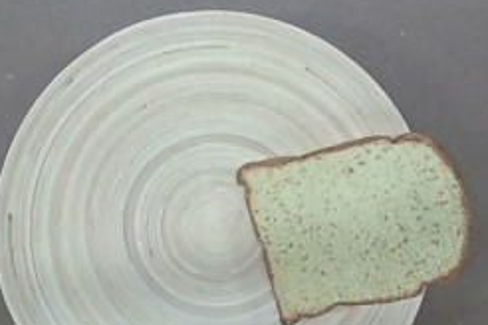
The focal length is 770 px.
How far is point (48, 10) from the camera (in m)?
0.54
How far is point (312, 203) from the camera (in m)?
0.52
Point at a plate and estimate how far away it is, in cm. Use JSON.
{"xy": [137, 294], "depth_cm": 54.7}
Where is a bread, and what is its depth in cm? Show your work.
Pixel: (364, 220)
Opposite edges: (262, 245), (465, 199)
Apparent size = sqrt((465 - 262)^2 + (245 - 199)^2) = 208 px
Physical size ≈ 13.8 cm
Distance = focal length * physical size / apparent size = 770 * 13.8 / 208 = 51.1 cm
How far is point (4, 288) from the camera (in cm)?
52.2
